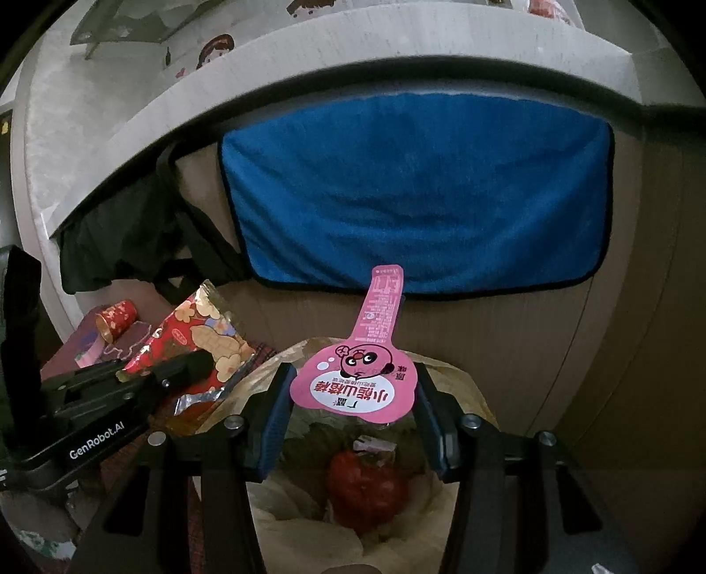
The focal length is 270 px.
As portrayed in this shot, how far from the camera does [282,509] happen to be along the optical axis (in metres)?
0.174

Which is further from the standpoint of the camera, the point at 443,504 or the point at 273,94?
the point at 273,94

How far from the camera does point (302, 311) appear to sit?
11.53 inches

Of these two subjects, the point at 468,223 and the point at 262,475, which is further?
the point at 468,223

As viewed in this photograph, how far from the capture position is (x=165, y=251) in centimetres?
29.9

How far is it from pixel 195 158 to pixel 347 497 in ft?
1.381

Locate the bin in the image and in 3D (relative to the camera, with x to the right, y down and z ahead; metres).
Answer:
[472, 393], at (0.113, 0.088, 0.224)

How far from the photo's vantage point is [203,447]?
6.1 centimetres

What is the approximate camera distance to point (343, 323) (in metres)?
0.286

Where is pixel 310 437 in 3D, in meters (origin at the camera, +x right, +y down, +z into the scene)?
(-0.046, 0.157, 0.276)

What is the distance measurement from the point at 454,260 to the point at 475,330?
3.36 inches

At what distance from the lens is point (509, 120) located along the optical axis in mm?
141

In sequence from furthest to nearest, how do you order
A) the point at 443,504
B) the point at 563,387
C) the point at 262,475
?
the point at 563,387 → the point at 443,504 → the point at 262,475

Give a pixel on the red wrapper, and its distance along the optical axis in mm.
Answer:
(199, 327), 153 mm

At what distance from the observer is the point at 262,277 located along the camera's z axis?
0.265 metres

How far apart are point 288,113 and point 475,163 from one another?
156 mm

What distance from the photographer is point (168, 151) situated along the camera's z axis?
0.196 m

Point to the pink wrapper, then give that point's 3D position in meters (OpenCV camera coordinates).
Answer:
(366, 336), at (0.007, 0.017, 0.126)

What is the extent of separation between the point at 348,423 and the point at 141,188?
0.405 meters

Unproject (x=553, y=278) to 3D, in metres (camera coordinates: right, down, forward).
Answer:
(0.178, -0.018, 0.189)

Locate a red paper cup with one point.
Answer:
(117, 318)
